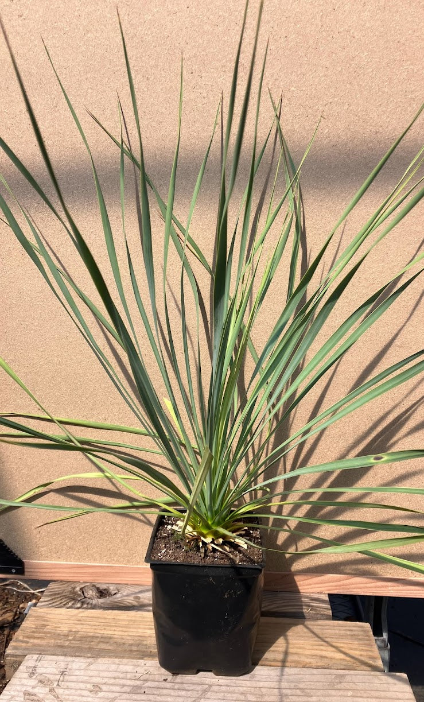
the black plastic pot at pixel (x=205, y=615) - width (m): 0.139
the wooden plank at pixel (x=142, y=638) longest dimension (m): 0.460
viewer distance to the pot rim (m): 0.722
the black plastic pot at pixel (x=205, y=615) camera distance (m): 0.733
the pot rim max extent (m): 0.131
